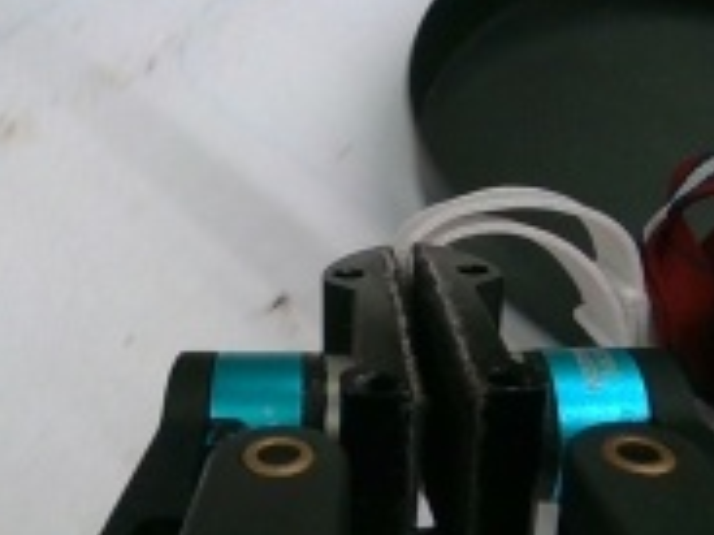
Input: Along the viewing direction, how far away is the surface at x=364, y=236 (centimeters)?
Output: 24.6 cm.
Input: Depth to the surface at x=119, y=126, please. [centimeters]
Output: 28.4 cm.
Input: How far is the surface at x=481, y=427 from the surface at x=119, y=126 (centimeters)?
Output: 23.4 cm.
Input: Let me know the depth of the surface at x=481, y=427. [centimeters]
Output: 7.8 cm.
Input: Is the surface at x=119, y=193 less than 50 cm from the camera?
Output: Yes.
